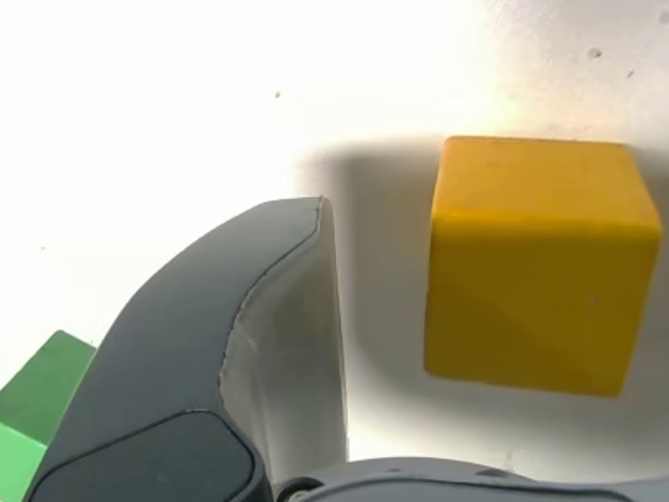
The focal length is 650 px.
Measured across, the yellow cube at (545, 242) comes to 38 millimetres.
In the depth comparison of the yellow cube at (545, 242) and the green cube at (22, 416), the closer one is the yellow cube.
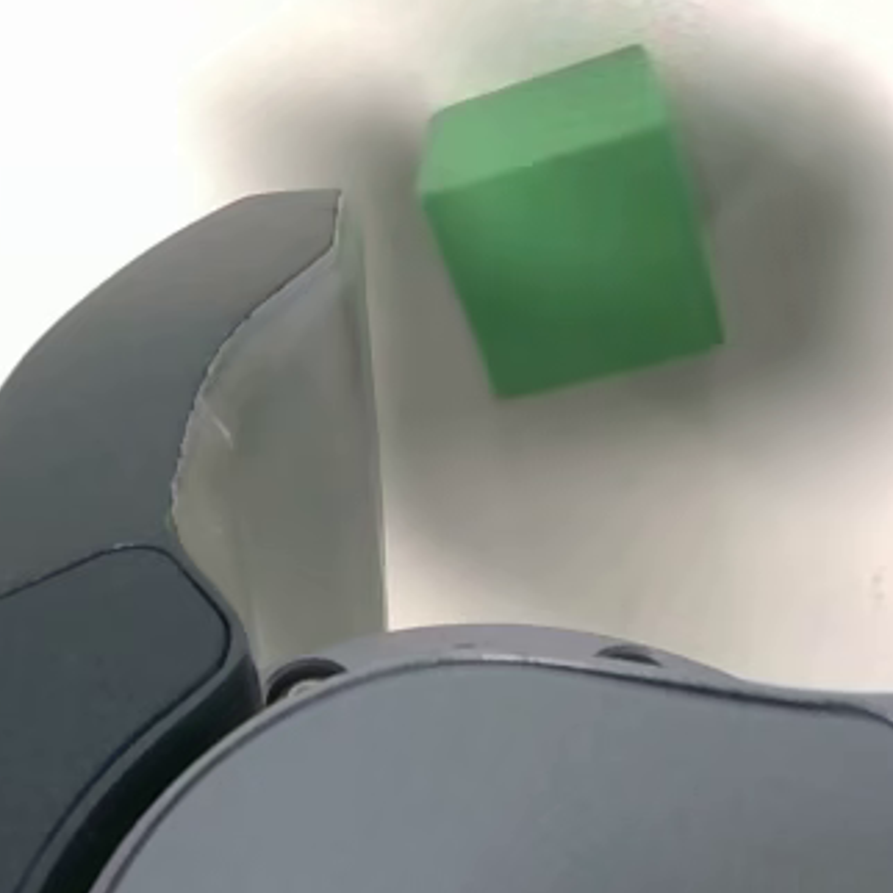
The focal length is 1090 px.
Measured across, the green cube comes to 38 millimetres.
